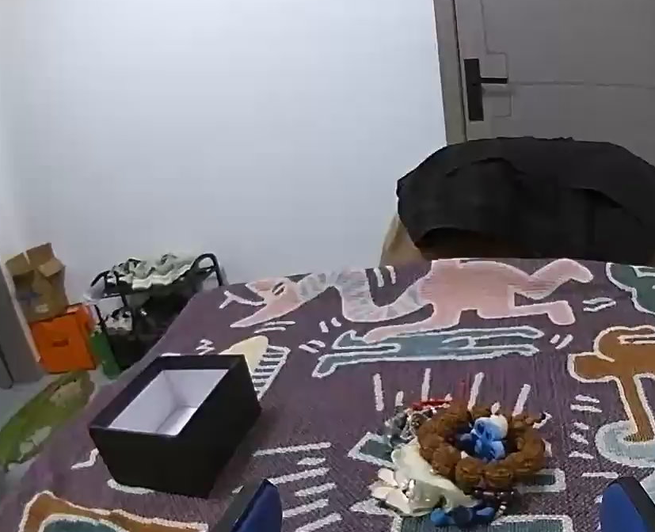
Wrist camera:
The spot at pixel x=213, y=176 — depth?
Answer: About 2.0 metres
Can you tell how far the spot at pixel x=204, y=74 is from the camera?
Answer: About 1.9 metres
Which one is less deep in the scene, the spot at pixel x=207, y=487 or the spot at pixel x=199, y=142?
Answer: The spot at pixel x=207, y=487
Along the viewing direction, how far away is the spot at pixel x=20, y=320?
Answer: About 2.4 metres
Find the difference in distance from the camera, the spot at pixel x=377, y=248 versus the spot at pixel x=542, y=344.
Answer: About 1.5 metres
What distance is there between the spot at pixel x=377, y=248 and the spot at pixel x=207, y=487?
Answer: About 1.7 metres
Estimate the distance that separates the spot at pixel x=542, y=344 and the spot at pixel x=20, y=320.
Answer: About 2.8 metres
